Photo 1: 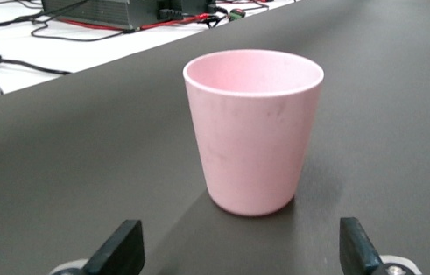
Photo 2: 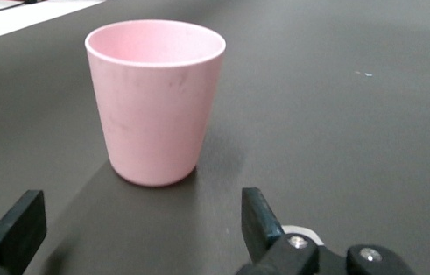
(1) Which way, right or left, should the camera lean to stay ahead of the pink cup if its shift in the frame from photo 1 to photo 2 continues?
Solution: left
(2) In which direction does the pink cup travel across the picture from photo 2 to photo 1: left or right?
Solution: right
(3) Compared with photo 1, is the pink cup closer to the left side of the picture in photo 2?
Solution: yes
